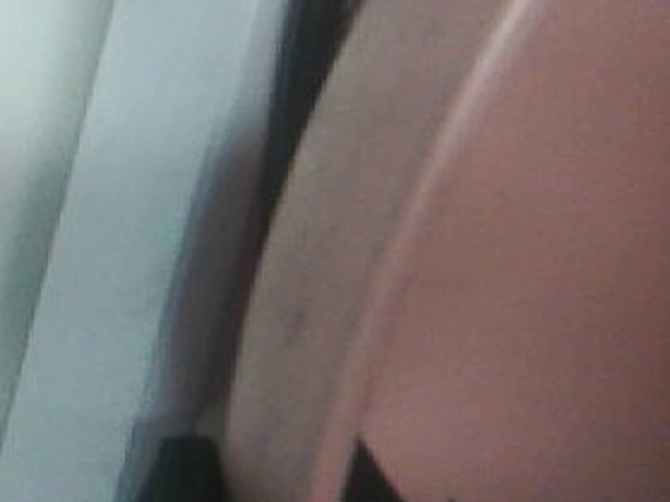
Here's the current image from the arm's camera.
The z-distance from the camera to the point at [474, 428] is 5.4 in.
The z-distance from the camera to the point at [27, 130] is 6.2 in.
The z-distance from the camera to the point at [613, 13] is 4.9 in.
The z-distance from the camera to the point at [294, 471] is 3.7 in.
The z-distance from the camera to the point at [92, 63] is 6.3 in.
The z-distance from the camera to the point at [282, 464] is 3.8 in.
